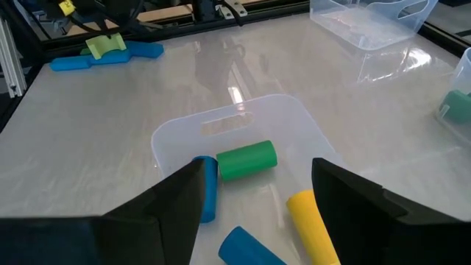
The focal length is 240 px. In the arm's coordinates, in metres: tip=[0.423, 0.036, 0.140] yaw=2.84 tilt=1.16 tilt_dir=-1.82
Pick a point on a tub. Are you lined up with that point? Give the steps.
Tub: pixel (243, 122)
Spot straight below the gripper: (265, 254)
Gap right in the picture ~ -0.013 m
Gap up in the picture ~ 0.114 m
Picture right, in the arm's axes = (cos(yaw), sin(yaw)) = (cos(2.84), sin(2.84)) = (-0.955, 0.297)
Picture up, in the arm's axes = (-sin(yaw), cos(yaw)) = (-0.297, -0.955)
Move = gap right * picture right + gap up * picture up = -0.013 * (-0.955, 0.297) + 0.114 * (-0.297, -0.955) = (-0.021, -0.113) m
Target = tip + move = (0.423, 0.036) + (-0.021, -0.113) = (0.402, -0.077) m
Length of the move = sqrt((-0.021)**2 + (-0.113)**2) = 0.115 m
Lined up (within 0.02 m)? 0.115 >= 0.02, so no
